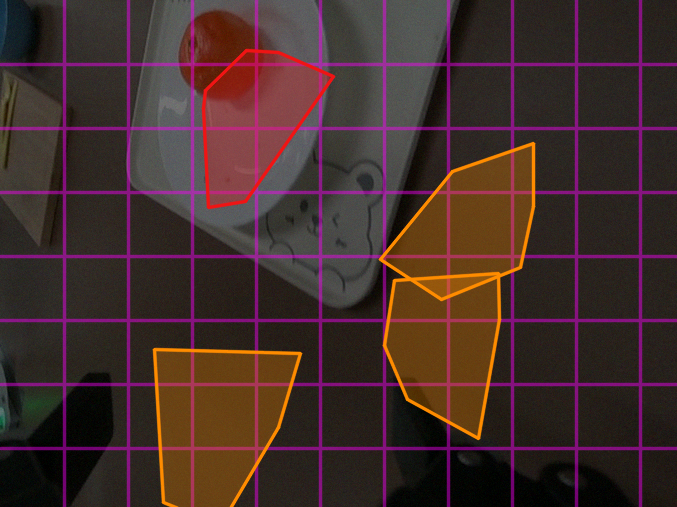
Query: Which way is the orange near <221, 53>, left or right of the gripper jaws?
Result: left
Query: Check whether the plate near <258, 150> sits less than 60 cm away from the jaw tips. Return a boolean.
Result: True
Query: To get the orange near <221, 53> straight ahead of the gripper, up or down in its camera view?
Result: up
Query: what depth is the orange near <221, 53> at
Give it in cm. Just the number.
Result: 38.9
